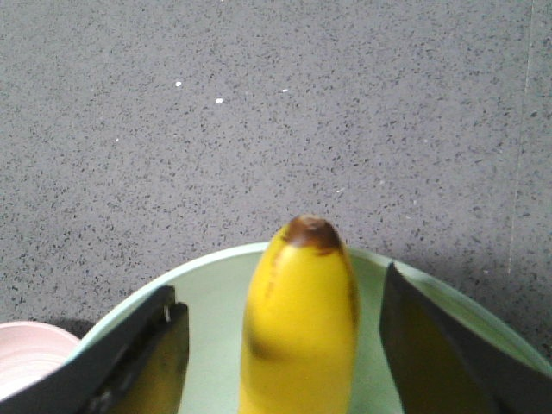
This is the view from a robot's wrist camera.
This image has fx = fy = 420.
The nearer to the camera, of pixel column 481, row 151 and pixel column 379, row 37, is pixel column 481, row 151.
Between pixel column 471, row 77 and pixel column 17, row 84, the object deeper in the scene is pixel column 17, row 84.
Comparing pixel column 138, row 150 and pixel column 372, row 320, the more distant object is pixel column 138, row 150.
